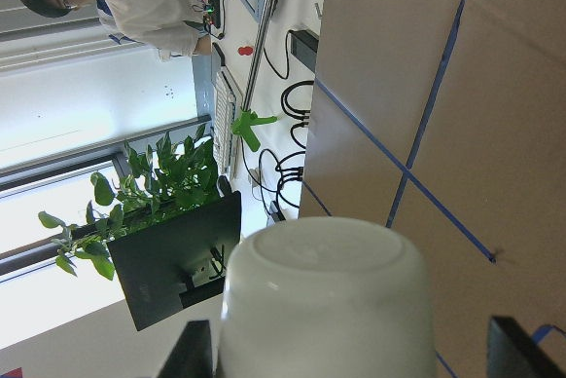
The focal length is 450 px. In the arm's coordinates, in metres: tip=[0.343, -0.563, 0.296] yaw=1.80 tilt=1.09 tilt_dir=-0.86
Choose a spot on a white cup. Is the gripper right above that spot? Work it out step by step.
White cup: at (327, 311)
Spot straight below the gripper: right of the image
Error right in the image ≈ 0.022 m, after correcting for the viewing angle (in raw pixels, the point is left of the landing spot)
Error up in the image ≈ 0.043 m
Image right, in the arm's axes = (cos(yaw), sin(yaw)) = (cos(1.80), sin(1.80)) = (-0.227, 0.974)
Image up, in the arm's axes = (-sin(yaw), cos(yaw)) = (-0.974, -0.227)
Move = error right · image right + error up · image up = 0.022 · (-0.227, 0.974) + 0.043 · (-0.974, -0.227) = (-0.047, 0.012) m
New position = tip + move = (0.343, -0.563) + (-0.047, 0.012) = (0.296, -0.551) m
Length of the move = √((-0.047)² + 0.012²) = 0.049 m
Lined up (within 0.02 m)? 0.049 ≥ 0.02, so no
